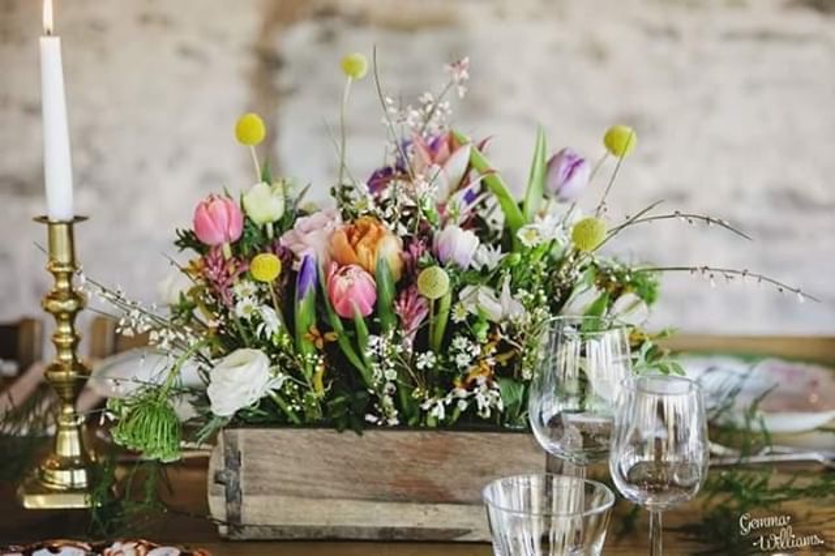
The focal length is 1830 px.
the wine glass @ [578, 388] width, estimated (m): 0.07
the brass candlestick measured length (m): 0.24
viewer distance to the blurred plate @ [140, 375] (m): 1.91
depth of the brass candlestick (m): 1.58
